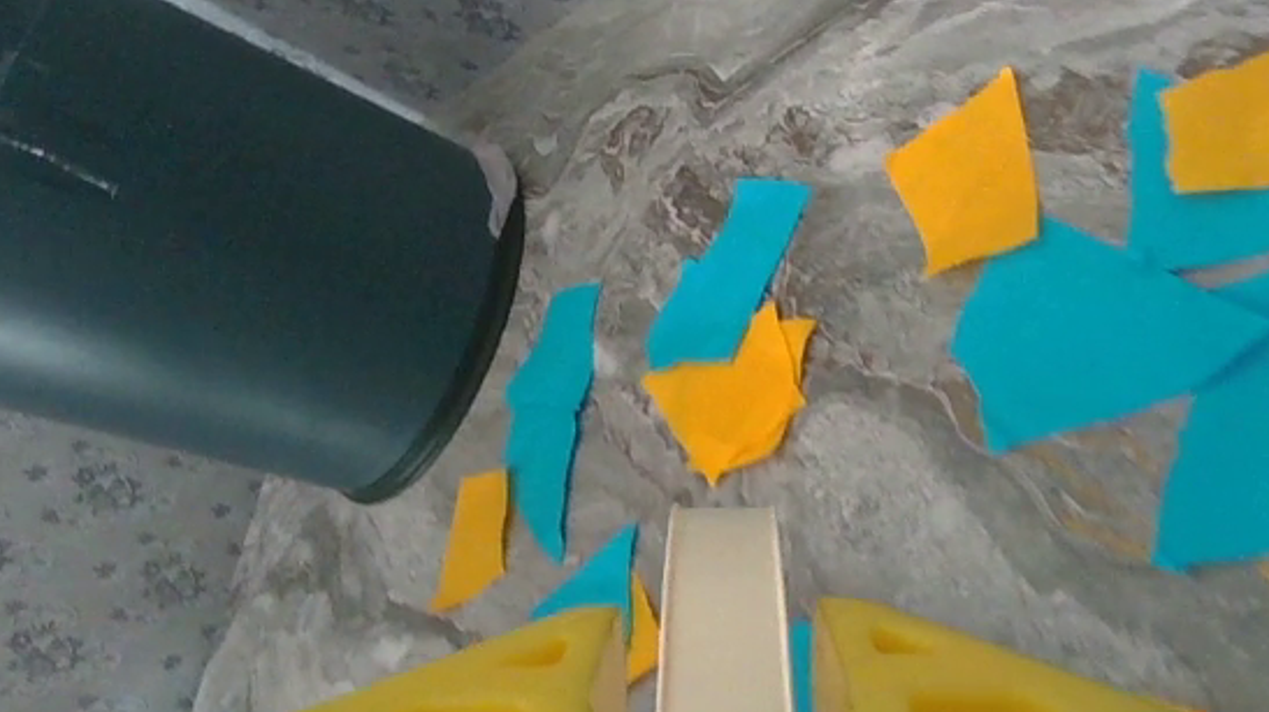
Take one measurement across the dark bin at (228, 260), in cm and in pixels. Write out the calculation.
Physical size ≈ 20.8 cm
Opposite edges: (112, 432), (281, 58)
Size in pixels = sqrt((281 - 112)^2 + (432 - 58)^2) = 410 px
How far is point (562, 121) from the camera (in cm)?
53.5
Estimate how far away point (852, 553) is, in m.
0.274
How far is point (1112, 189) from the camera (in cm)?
25.2
